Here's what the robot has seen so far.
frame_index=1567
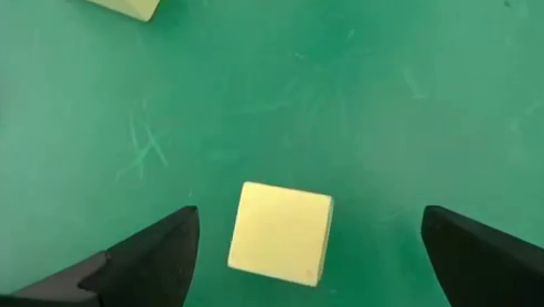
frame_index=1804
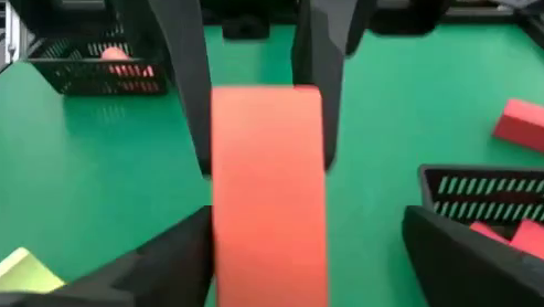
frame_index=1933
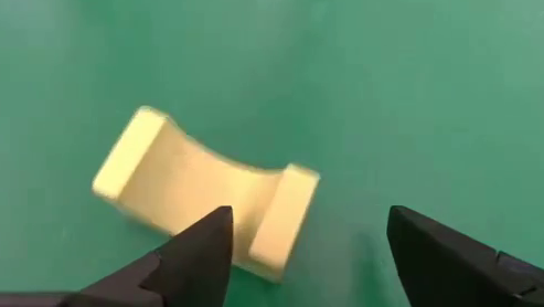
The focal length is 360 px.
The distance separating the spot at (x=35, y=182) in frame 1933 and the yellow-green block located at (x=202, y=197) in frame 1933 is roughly 0.07 m.
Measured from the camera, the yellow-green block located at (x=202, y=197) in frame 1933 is 0.12 m away.
